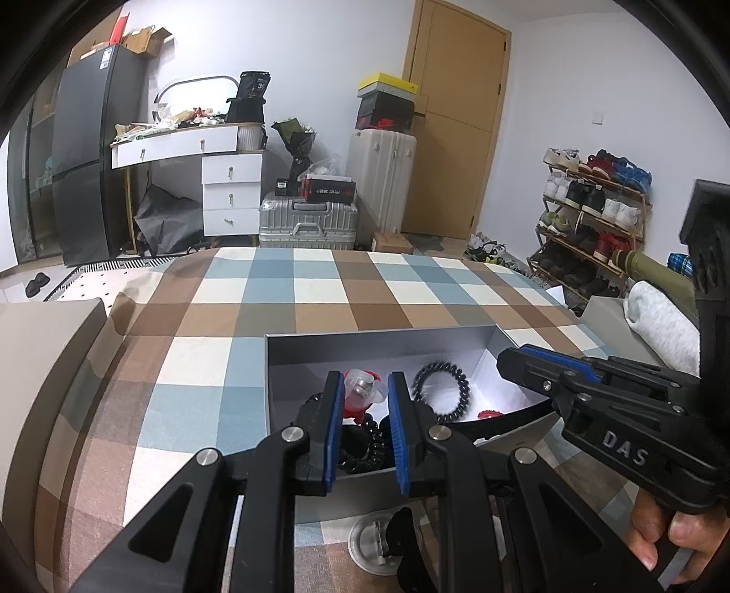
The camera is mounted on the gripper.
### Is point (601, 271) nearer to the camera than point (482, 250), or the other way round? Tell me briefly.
Comparing point (482, 250) and point (601, 271), the smaller distance from the camera belongs to point (601, 271).

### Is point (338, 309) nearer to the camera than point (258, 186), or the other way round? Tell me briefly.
Comparing point (258, 186) and point (338, 309), the smaller distance from the camera belongs to point (338, 309).

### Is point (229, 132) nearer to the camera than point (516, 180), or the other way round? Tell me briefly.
Comparing point (516, 180) and point (229, 132), the smaller distance from the camera belongs to point (229, 132).

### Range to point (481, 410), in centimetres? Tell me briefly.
The estimated depth of point (481, 410) from the camera is 21.8 cm.

